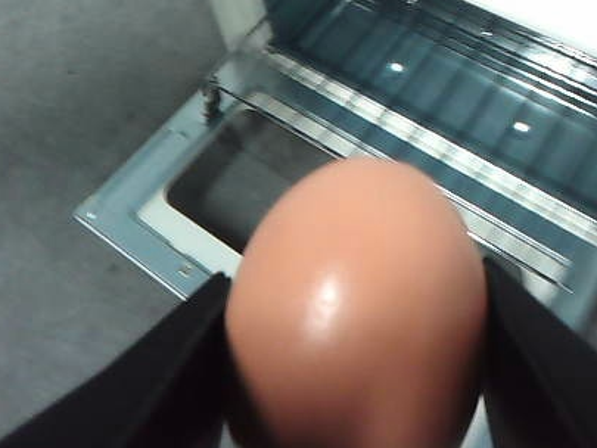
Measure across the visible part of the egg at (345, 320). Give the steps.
True size: about 3.8 cm
Edges: (226, 320), (484, 320)
Apparent size = 484 - 226 = 258 px
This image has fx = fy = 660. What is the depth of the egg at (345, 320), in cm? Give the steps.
Distance = focal length * true size / apparent size = 660 * 3.8 / 258 = 9.7 cm
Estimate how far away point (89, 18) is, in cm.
57.3
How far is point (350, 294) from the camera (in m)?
0.09
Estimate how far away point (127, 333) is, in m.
0.42
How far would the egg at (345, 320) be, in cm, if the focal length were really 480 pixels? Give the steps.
Distance = focal length * true size / apparent size = 480 * 3.8 / 258 = 7.1 cm
